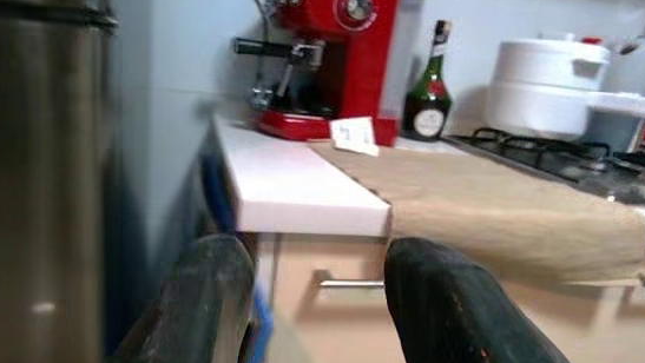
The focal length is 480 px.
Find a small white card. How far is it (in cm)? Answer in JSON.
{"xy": [355, 137], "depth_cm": 82.1}
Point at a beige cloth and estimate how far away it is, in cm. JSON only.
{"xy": [474, 198], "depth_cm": 56.5}
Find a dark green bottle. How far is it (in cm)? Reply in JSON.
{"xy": [429, 88], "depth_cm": 93.9}
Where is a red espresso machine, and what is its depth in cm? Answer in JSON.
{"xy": [333, 65], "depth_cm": 84.0}
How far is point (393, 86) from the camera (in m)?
0.817
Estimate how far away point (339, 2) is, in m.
0.743
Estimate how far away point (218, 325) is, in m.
0.069
